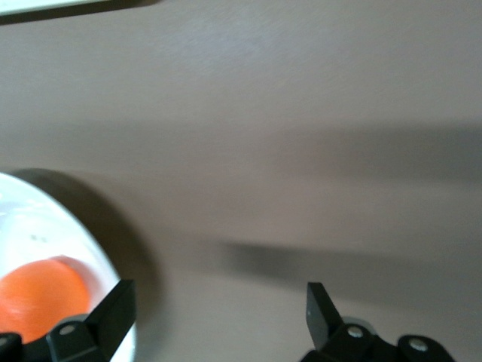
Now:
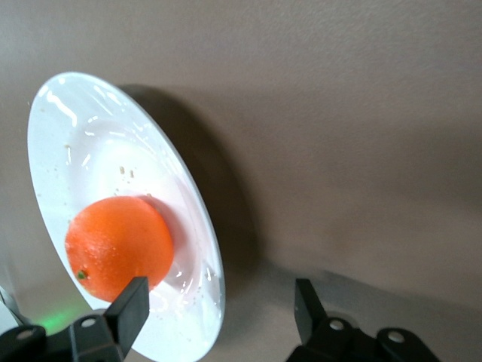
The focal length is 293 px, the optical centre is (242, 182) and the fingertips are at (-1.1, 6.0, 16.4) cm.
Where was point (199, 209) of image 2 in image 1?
[106, 265]
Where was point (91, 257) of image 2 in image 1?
[14, 319]
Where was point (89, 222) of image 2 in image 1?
[8, 290]
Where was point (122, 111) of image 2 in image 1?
[23, 192]
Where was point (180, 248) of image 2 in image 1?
[94, 294]
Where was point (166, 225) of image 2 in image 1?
[80, 278]
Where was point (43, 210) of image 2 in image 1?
out of view
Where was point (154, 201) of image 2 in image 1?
[67, 260]
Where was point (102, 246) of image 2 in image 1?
[23, 307]
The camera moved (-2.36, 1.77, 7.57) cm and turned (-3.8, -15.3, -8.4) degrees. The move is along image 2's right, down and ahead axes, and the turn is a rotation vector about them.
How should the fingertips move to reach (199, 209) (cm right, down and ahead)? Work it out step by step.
Same point in image 1: (106, 265)
Lens distortion: small, but the point shifts too little to triangulate reliably
Depth ≈ 14.6 cm
Right of the camera = (x − centre x) × depth / focal length = (199 − 242) × 14.6 / 293 = -2.1 cm
Down from the camera = (y − centre y) × depth / focal length = (209 − 182) × 14.6 / 293 = 1.3 cm
From the fingertips = (right, down, depth) − fingertips = (-2.1, 1.3, 14.6) − (-1.1, 6.0, 16.4) = (-1.0, -4.7, -1.8) cm
Between the fingers? no
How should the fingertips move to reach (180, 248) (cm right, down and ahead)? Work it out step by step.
Same point in image 1: (94, 294)
Lens distortion: small
With the camera's turn undone = (94, 294) rotated by (3.8, 15.3, 8.4) degrees = (173, 248)
Shift in x = 173 − 180 = -7 px, too small to triangulate
Depth ≈ 20.0 cm
Right of the camera = (x − centre x) × depth / focal length = (180 − 242) × 20.0 / 293 = -4.2 cm
Down from the camera = (y − centre y) × depth / focal length = (248 − 182) × 20.0 / 293 = 4.5 cm
From the fingertips = (right, down, depth) − fingertips = (-4.2, 4.5, 20.0) − (-1.1, 6.0, 16.4) = (-3.1, -1.5, 3.6) cm
Between the fingers? no
